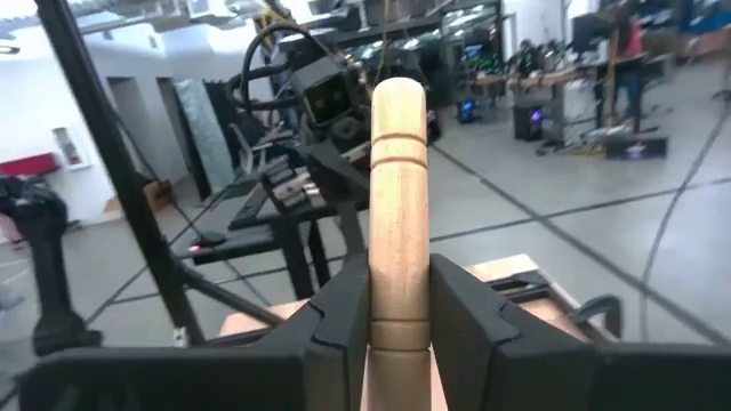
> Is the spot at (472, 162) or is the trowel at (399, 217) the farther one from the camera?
the spot at (472, 162)
